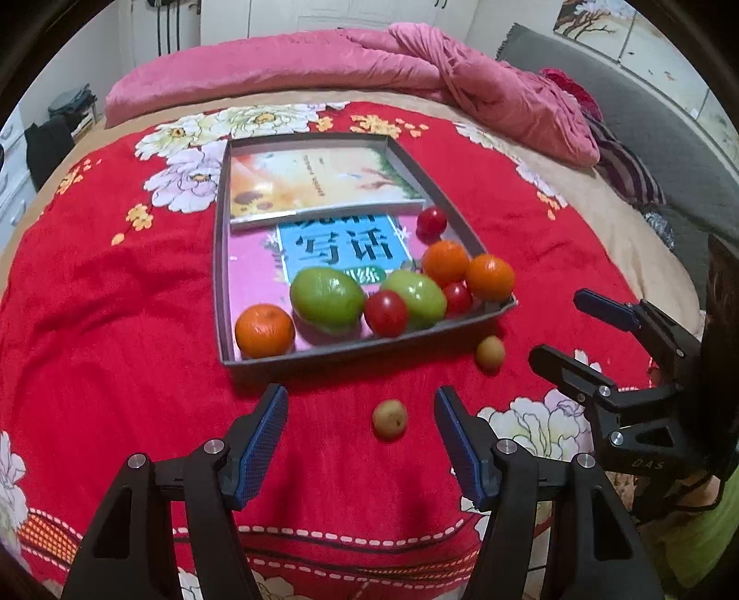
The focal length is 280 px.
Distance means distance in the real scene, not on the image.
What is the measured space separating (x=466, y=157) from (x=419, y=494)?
45.5 cm

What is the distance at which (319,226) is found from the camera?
256 millimetres

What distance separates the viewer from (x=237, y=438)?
0.080 m

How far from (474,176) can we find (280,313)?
35.2 centimetres

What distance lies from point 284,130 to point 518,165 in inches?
16.22

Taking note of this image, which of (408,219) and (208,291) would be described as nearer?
(208,291)

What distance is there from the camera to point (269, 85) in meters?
0.469

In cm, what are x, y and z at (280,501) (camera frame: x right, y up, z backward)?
(-5.0, -11.1, -13.9)

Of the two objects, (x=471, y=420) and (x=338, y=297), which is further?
(x=338, y=297)

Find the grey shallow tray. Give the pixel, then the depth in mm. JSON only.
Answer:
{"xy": [222, 259], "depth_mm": 203}

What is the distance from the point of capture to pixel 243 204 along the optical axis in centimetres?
24.2

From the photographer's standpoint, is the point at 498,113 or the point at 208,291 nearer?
the point at 208,291

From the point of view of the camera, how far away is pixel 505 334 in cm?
23.2

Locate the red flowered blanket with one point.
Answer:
(116, 300)

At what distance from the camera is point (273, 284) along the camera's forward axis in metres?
0.215

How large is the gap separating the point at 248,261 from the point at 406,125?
1.232 ft

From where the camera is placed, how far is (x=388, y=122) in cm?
40.6

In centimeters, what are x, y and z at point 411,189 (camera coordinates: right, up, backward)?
(5.5, 14.6, -30.2)

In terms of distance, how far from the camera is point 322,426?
16.9 centimetres
